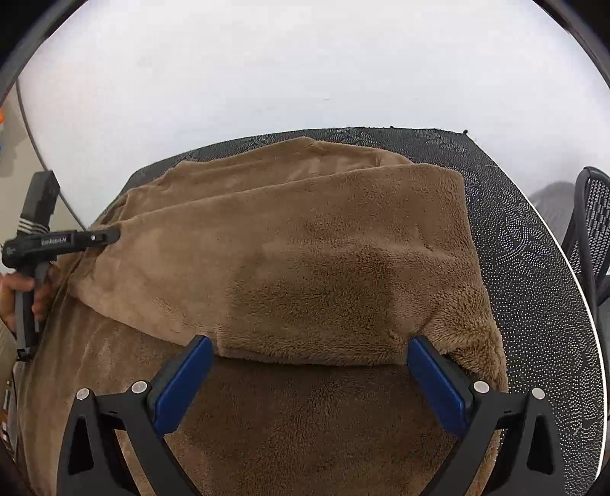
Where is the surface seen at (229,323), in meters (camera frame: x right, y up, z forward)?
(-0.043, -0.032, 0.120)

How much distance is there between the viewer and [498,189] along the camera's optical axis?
0.648 ft

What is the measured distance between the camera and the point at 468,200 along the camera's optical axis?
0.630 ft

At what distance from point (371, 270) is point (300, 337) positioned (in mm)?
51

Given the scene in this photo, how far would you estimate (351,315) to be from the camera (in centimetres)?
11.4

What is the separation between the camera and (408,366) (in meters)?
0.097

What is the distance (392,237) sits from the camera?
0.133 m

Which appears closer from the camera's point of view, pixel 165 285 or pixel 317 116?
pixel 165 285

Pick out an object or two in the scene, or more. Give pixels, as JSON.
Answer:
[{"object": "dark counter", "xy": [526, 267]}]

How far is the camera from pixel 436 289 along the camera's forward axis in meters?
0.108

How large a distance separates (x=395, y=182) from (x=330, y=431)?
158 mm

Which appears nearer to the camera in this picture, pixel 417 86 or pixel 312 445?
pixel 312 445

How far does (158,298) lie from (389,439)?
6.56 inches

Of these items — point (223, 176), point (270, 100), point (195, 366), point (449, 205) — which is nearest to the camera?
point (195, 366)

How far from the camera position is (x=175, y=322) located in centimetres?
12.8

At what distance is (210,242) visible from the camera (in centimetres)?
16.0

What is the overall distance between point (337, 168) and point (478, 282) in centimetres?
19.3

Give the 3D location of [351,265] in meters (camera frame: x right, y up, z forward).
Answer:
(0.023, 0.000, 0.125)
